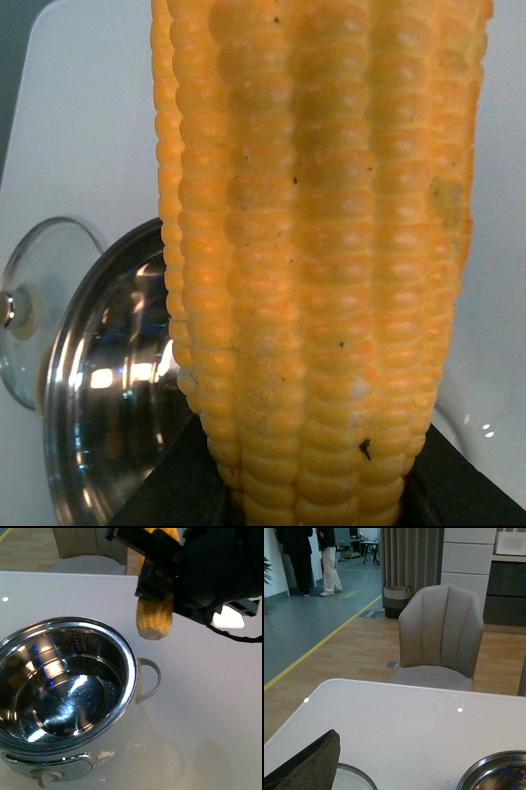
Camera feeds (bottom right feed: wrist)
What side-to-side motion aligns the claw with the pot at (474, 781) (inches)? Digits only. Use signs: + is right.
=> +2.4
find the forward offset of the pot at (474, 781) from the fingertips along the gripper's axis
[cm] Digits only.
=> 15.7
